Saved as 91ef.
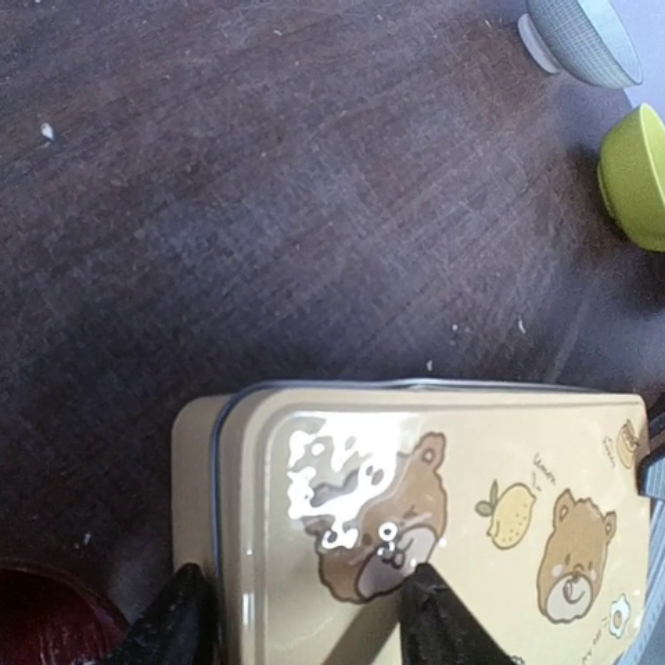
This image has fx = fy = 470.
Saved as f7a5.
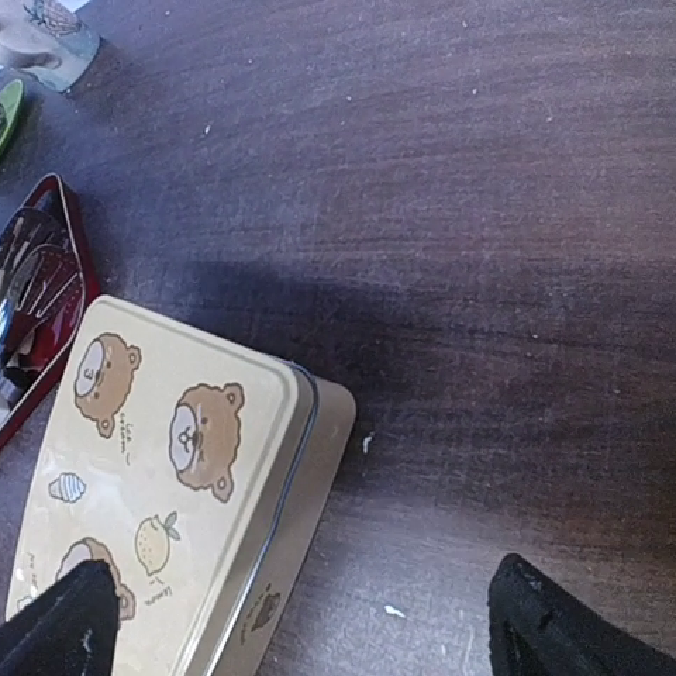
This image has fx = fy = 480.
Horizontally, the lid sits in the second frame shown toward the left.
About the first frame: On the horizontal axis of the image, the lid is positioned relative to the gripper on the right.
